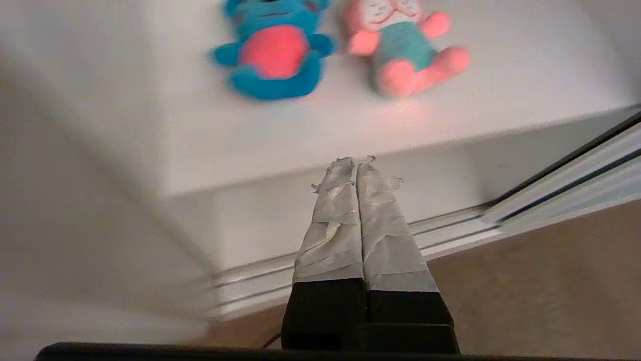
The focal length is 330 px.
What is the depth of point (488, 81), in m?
0.509
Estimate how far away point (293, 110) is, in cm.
43.8
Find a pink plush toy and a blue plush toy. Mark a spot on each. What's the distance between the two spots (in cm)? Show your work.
Pink plush toy: at (390, 29), depth ≈ 45.1 cm
Blue plush toy: at (279, 50), depth ≈ 44.4 cm
Gap in the image plane ≈ 15.8 cm
Depth gap = 45.1 - 44.4 = 0.7 cm
Total distance = sqrt(gap in the image plane^2 + depth gap^2) = sqrt(15.8^2 + 0.7^2) = 15.8 cm
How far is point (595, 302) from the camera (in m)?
0.925
